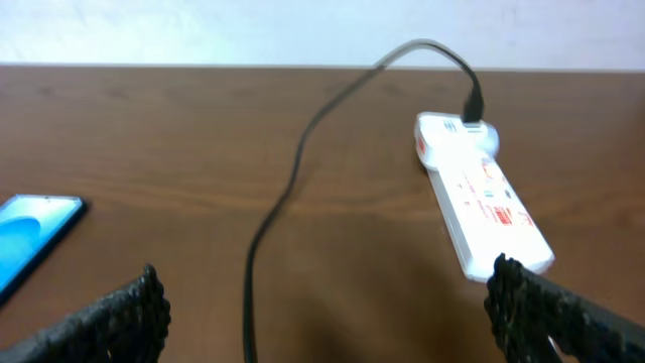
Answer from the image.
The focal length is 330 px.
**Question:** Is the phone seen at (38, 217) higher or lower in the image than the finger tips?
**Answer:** higher

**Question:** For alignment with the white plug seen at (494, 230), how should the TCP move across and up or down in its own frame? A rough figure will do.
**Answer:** right 13 cm; down 7 cm

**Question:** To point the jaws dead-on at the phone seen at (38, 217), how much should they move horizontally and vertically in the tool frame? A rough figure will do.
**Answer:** left 26 cm; down 8 cm

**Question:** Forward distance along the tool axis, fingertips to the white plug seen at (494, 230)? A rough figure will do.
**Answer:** approximately 14 cm

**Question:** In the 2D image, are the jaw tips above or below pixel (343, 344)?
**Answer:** above

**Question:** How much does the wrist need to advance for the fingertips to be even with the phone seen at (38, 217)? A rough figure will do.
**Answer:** approximately 18 cm

